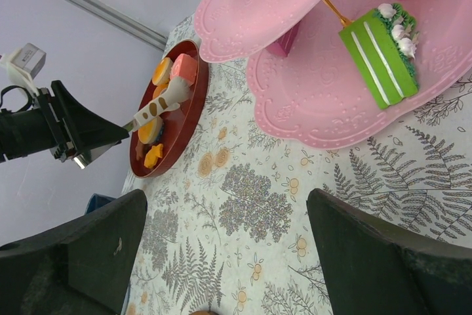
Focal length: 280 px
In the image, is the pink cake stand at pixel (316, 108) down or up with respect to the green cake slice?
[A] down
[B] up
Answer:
[A] down
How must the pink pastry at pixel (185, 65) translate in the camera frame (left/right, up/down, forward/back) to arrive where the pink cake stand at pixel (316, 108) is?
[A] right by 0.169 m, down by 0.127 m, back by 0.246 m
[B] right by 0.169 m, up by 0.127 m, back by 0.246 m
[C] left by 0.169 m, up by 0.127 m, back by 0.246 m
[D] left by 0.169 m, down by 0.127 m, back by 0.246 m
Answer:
[A] right by 0.169 m, down by 0.127 m, back by 0.246 m
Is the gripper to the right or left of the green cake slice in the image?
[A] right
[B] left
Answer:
[B] left
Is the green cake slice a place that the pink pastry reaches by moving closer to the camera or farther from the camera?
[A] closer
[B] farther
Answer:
[A] closer
